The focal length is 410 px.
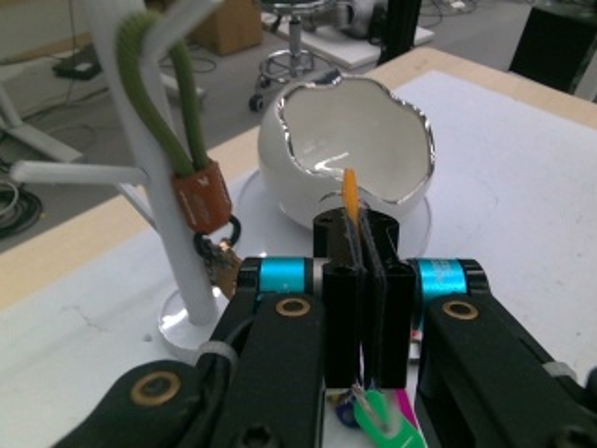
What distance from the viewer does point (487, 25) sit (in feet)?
8.254

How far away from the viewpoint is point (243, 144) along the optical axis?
462 mm

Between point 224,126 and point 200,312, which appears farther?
point 224,126

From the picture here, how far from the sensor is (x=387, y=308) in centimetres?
7.9

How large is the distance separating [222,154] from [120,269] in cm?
18.3

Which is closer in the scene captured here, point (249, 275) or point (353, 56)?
point (249, 275)

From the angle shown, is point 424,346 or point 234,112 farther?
point 234,112

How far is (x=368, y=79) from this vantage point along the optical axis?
32.3 cm

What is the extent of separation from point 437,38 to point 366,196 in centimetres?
246.0

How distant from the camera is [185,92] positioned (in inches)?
6.29

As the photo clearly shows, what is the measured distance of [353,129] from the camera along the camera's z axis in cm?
34.5

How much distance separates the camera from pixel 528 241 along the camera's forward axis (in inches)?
13.30

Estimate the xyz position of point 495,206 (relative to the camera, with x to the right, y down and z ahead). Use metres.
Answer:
(0.183, -0.017, 0.369)

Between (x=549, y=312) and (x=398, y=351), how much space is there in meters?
0.266

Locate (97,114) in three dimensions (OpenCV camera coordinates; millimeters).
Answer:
(-838, -457, 1709)

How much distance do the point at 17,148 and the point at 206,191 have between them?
167.6 centimetres

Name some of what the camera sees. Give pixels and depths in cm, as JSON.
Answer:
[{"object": "white stand", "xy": [163, 200], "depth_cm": 18.8}]

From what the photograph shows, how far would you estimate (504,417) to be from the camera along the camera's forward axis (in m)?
0.048
